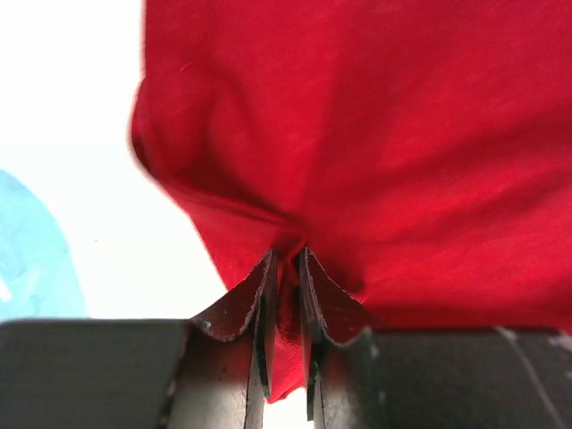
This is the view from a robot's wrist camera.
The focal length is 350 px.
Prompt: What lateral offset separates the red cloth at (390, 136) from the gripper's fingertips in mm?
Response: It comes to 37 mm to the right.

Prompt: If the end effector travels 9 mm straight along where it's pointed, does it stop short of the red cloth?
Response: yes

